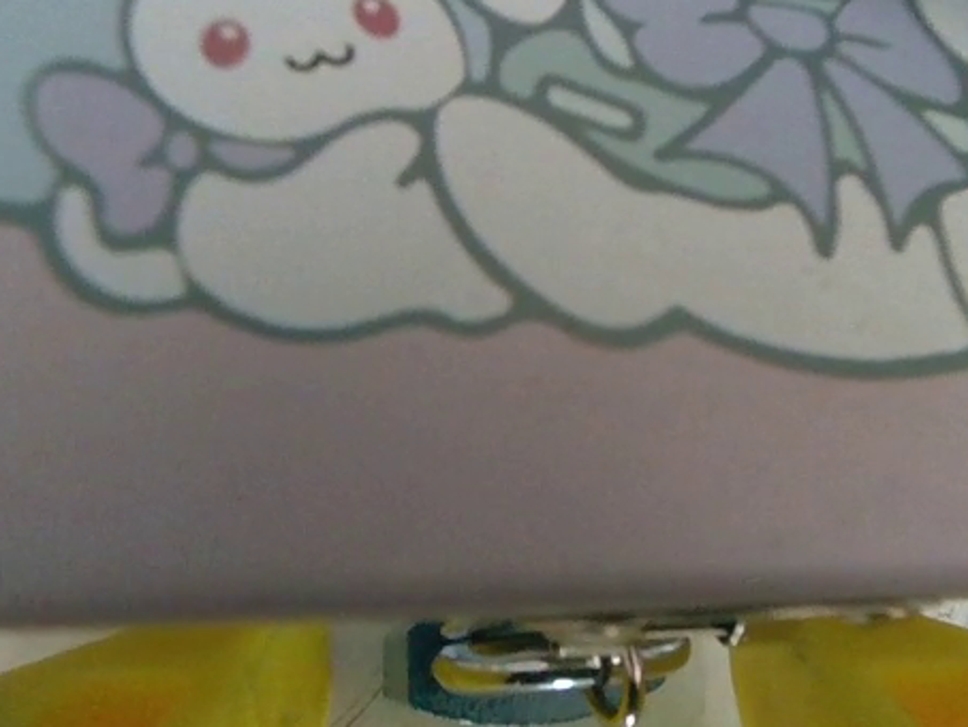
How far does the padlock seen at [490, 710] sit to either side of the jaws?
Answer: Left 0.004 metres.
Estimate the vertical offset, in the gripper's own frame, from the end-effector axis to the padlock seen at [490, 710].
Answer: Down 0.008 metres.
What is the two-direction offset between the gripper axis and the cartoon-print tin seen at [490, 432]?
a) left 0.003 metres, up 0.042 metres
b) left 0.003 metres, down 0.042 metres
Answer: a
